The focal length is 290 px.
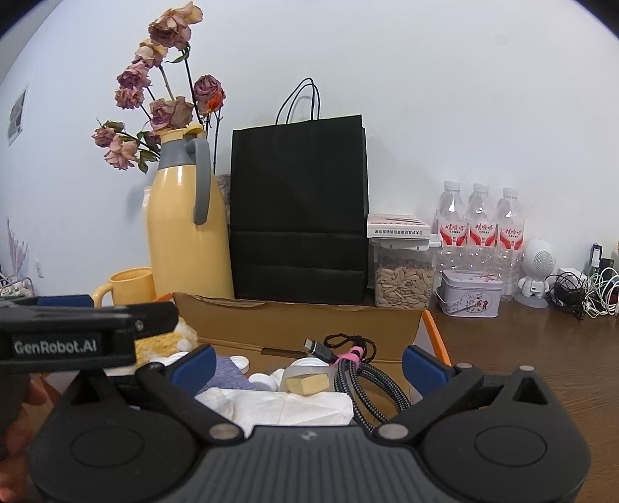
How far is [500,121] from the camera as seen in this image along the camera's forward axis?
1.407 feet

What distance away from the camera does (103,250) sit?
0.81 meters

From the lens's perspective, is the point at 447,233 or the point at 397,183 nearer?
the point at 447,233

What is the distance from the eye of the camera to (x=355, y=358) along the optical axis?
233 millimetres

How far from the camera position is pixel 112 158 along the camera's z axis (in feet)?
1.37

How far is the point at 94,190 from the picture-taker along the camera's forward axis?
75.2 centimetres

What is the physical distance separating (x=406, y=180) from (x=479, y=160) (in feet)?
0.54

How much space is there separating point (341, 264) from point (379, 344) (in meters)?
0.20

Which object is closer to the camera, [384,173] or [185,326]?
[185,326]

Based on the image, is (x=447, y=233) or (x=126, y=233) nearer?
(x=447, y=233)

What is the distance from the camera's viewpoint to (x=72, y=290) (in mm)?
943

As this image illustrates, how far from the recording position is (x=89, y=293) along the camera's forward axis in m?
0.90

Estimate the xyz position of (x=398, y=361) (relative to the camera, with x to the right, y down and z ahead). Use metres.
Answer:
(0.103, 0.096, 0.318)

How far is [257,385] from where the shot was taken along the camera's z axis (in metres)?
0.25

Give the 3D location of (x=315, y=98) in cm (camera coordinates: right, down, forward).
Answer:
(1.1, -37.9, 51.8)

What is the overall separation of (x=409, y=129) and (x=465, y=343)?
1.348 feet

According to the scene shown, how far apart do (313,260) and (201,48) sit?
0.64 meters

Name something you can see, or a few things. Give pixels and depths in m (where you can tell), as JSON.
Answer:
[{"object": "pale yellow block", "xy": [308, 383], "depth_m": 0.195}, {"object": "coiled braided cable", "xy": [360, 379]}, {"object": "wooden table", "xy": [542, 348], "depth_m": 0.308}]
